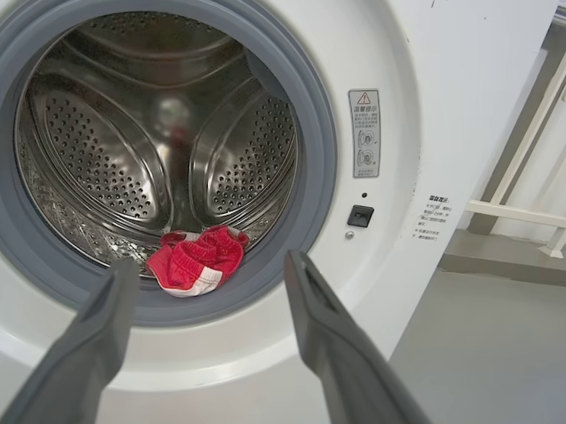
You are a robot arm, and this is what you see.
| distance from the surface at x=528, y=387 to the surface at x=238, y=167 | 0.80 m. |
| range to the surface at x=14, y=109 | 0.26 m. |
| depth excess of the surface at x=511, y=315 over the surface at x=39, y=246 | 0.83 m. |
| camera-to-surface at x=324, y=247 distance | 0.37 m. |
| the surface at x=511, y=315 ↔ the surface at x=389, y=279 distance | 0.96 m. |
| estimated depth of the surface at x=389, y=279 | 0.38 m. |
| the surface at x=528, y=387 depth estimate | 0.89 m. |
